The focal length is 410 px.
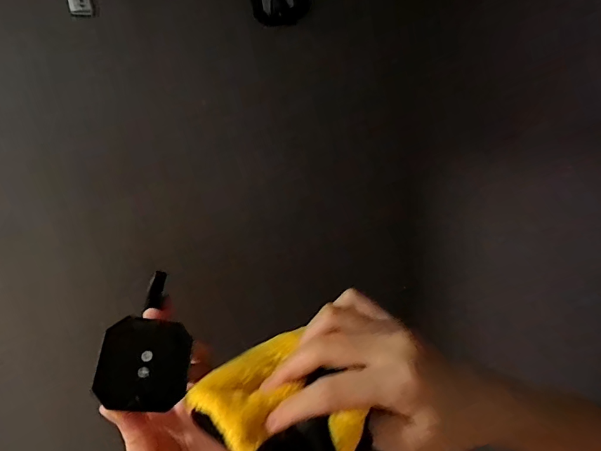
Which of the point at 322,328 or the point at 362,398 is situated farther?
the point at 322,328

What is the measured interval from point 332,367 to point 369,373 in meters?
0.03

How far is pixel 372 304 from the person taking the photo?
28.3 centimetres

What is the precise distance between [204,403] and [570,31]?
27.3cm

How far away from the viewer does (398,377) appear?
0.23 m

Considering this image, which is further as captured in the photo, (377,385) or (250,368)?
(250,368)

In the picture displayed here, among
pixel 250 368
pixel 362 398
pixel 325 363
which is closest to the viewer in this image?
pixel 362 398

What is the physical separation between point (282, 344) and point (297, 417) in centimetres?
7.5

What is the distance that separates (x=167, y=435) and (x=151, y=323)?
86 mm

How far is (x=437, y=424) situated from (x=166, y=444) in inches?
7.22

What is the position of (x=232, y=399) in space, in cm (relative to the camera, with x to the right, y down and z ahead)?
(-4.1, 10.4, 24.6)

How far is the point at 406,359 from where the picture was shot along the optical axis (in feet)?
0.77

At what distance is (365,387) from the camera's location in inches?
8.96

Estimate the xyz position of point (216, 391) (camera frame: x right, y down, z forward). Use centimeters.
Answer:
(-5.1, 10.0, 24.9)

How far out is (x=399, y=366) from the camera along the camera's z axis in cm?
23.2

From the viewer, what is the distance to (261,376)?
0.898 feet

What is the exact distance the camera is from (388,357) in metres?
0.24

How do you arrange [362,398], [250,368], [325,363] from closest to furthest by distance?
1. [362,398]
2. [325,363]
3. [250,368]

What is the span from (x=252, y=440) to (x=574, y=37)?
0.26 meters

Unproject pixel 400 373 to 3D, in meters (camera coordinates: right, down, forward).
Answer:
(0.056, 0.082, 0.229)

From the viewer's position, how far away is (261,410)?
0.804ft

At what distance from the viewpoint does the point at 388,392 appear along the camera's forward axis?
226mm

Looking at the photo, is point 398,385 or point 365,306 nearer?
point 398,385
